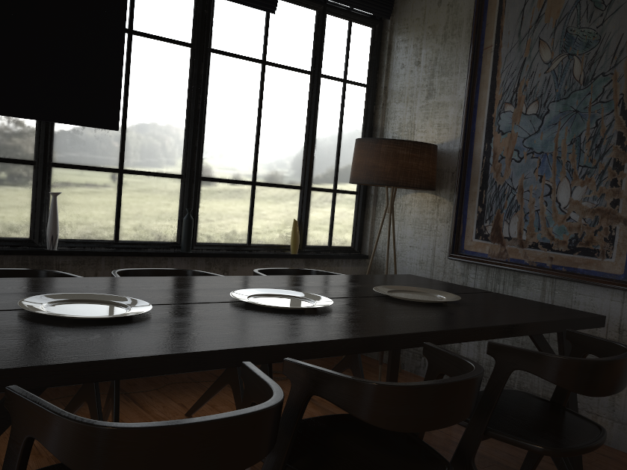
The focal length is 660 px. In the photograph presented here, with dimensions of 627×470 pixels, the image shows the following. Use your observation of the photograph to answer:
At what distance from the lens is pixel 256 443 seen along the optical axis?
1.78 m

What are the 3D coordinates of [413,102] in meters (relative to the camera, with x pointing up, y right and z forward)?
(1.23, 0.93, 6.15)

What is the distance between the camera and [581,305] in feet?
15.6

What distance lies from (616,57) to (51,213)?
4.06 metres

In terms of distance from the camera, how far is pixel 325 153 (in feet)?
20.3

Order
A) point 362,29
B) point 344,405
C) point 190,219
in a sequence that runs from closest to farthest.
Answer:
point 344,405 → point 190,219 → point 362,29

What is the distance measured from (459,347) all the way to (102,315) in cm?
368

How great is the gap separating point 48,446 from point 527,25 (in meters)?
4.72

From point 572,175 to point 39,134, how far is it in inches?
149

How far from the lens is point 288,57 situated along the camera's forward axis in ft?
19.1

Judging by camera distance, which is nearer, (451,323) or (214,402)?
(451,323)

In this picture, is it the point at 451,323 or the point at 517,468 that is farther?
the point at 517,468

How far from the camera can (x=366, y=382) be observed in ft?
6.93

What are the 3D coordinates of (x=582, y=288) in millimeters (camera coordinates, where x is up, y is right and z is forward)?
(-389, 1944, 4764)

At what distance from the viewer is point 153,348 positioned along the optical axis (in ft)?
7.35

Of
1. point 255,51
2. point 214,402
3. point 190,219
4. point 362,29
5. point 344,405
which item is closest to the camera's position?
point 344,405

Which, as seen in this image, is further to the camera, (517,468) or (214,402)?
(214,402)

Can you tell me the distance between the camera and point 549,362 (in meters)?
2.76

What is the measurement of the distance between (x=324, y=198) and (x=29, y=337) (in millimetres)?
4206

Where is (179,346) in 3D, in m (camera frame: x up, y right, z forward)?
(-0.39, -0.46, 2.30)

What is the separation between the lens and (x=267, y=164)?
5816mm

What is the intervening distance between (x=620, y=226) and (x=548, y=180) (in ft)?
2.16

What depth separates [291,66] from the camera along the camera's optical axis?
586 centimetres
